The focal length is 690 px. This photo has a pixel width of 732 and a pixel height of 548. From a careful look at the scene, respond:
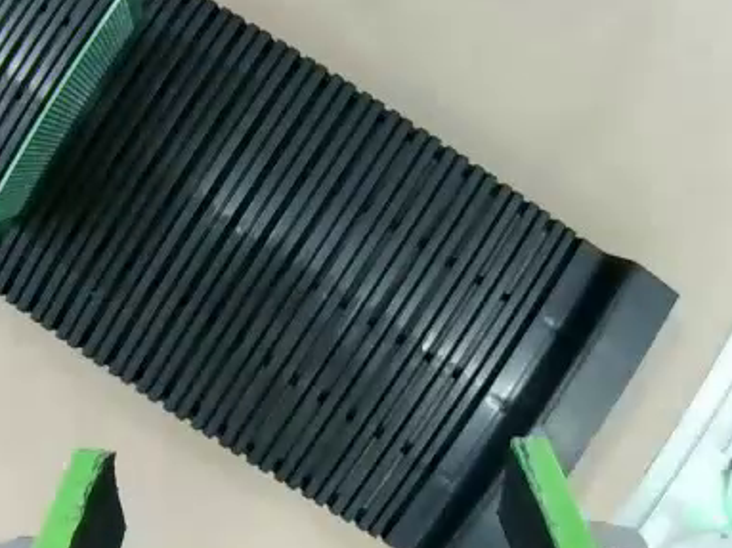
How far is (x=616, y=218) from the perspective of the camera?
34.6 cm

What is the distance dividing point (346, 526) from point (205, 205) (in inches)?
6.83

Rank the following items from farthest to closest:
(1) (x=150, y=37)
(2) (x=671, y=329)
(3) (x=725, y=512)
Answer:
(3) (x=725, y=512)
(2) (x=671, y=329)
(1) (x=150, y=37)

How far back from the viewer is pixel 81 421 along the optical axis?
1.064ft

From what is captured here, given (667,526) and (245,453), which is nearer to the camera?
(245,453)

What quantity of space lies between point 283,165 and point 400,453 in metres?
0.14

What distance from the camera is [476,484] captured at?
1.023 ft

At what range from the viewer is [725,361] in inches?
20.21

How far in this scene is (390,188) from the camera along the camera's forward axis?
313 mm

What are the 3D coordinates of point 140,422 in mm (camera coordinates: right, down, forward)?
(-111, 75, 327)

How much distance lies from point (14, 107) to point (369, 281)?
19.2 cm

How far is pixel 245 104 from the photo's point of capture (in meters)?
0.31

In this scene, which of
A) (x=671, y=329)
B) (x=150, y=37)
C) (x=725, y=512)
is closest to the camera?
(x=150, y=37)

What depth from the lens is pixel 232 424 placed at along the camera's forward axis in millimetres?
313

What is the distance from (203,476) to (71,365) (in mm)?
86

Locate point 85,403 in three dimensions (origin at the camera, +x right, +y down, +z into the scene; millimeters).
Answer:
(-140, 66, 324)

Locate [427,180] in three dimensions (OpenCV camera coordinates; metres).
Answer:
(0.028, -0.043, 0.315)

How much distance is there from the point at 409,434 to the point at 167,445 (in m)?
0.12

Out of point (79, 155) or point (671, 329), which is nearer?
point (79, 155)

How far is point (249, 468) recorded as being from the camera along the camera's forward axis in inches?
13.04

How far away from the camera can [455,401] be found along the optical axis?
32.1cm

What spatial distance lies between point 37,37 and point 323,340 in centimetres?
20.2

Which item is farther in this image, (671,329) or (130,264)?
(671,329)
